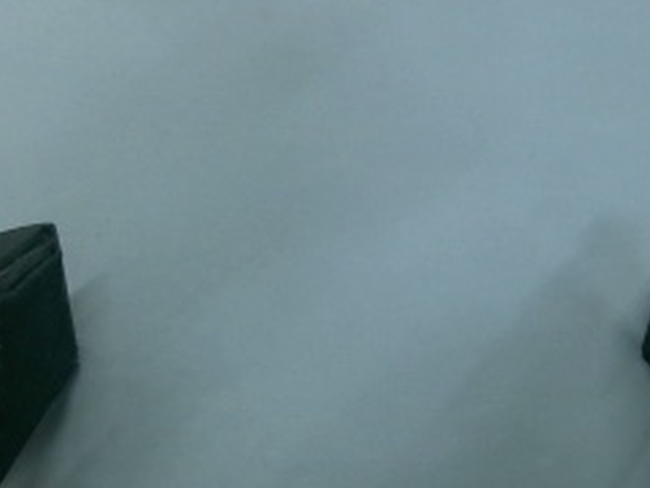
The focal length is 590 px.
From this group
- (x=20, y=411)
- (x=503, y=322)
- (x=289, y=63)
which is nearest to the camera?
(x=20, y=411)

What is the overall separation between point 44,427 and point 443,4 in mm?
111

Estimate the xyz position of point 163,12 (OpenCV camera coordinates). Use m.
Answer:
(-0.034, -0.048, 0.123)

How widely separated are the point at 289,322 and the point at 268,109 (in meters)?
0.04

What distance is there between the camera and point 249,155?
109mm

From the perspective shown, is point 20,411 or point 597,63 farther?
point 597,63

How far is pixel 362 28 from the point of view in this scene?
12.2 centimetres

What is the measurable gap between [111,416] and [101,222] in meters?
0.03

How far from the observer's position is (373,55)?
119mm

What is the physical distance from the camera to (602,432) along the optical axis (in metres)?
0.09

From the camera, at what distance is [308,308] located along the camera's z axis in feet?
0.32

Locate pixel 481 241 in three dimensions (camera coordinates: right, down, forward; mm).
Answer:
(28, 0, 103)

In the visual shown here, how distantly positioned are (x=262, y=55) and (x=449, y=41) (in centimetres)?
3.8

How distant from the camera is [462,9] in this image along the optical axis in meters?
0.12

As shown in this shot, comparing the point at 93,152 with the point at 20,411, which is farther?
the point at 93,152

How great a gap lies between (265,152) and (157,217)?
0.91 inches

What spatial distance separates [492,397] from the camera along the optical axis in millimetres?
92

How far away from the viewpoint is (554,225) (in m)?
0.10

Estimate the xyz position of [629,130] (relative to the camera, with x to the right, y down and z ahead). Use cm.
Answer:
(5.9, -2.2, 11.4)

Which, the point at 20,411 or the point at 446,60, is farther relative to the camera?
the point at 446,60

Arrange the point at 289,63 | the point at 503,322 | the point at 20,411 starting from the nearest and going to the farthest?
the point at 20,411 → the point at 503,322 → the point at 289,63

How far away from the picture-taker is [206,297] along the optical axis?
97mm

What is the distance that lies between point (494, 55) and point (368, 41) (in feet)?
0.09
